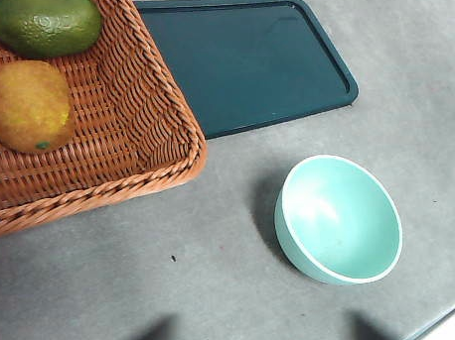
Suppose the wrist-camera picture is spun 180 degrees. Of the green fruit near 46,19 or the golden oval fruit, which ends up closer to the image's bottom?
The green fruit.

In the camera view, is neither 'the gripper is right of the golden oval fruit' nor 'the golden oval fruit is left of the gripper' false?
Yes.

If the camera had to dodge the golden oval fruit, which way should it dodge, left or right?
Right.

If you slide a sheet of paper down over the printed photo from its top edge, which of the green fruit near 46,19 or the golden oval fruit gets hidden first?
The green fruit.

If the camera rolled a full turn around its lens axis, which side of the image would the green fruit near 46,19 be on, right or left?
Left.

